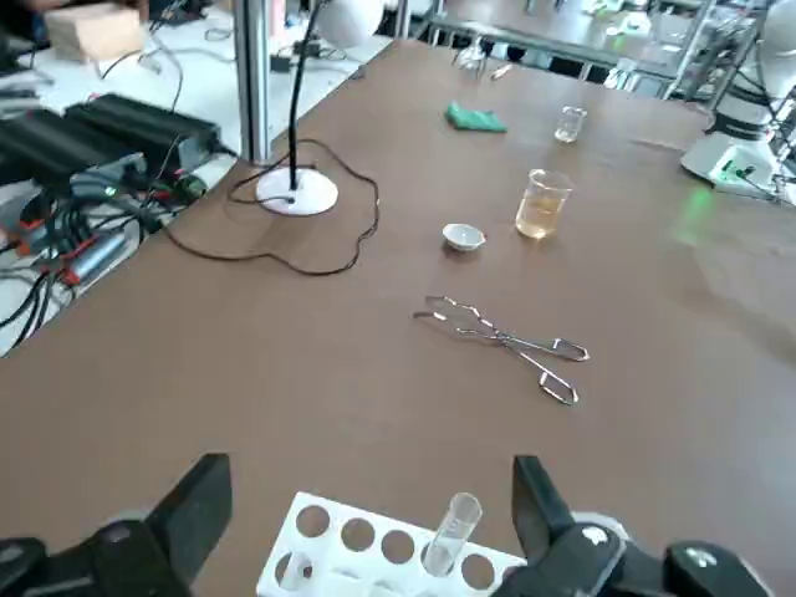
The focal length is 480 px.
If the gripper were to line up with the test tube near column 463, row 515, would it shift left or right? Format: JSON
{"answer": "right"}
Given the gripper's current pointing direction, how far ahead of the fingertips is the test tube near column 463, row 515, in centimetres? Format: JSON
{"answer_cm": 12.3}
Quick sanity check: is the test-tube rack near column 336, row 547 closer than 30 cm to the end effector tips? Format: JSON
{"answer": true}
